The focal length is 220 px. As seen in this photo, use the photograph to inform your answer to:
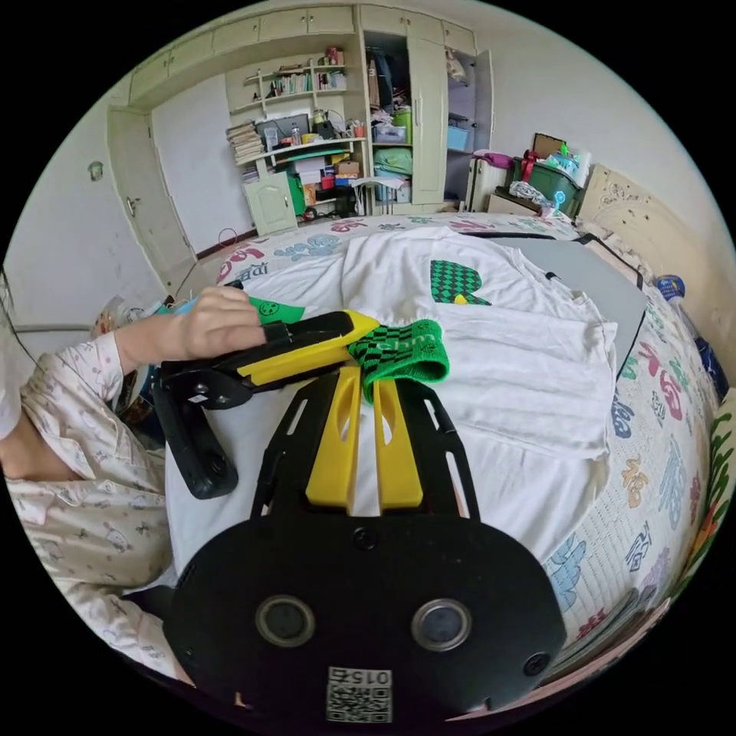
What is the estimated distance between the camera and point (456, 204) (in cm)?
254.2

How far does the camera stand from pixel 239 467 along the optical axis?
228mm

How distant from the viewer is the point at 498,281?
0.419 m

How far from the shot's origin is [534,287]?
0.405m

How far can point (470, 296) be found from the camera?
386 millimetres

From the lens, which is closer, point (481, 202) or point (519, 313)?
point (519, 313)

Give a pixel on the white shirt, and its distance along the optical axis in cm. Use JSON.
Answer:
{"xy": [520, 368], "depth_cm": 26.9}

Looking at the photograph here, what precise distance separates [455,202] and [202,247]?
4.018 metres

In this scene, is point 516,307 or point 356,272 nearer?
point 516,307

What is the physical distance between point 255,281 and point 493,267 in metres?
0.619

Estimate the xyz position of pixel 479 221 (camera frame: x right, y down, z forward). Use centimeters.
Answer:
(55.9, -74.3, 83.2)

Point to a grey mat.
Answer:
(606, 291)

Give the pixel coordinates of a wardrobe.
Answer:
[428,123]

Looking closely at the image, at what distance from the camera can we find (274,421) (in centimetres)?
26.1

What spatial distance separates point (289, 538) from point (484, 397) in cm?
26.8

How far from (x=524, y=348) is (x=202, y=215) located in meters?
3.976

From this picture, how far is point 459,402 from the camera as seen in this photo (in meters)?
0.251

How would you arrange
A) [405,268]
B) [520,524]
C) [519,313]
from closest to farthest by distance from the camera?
1. [520,524]
2. [519,313]
3. [405,268]

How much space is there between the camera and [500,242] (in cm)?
59.9

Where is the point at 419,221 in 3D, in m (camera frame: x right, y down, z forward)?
(0.228, -0.648, 0.787)
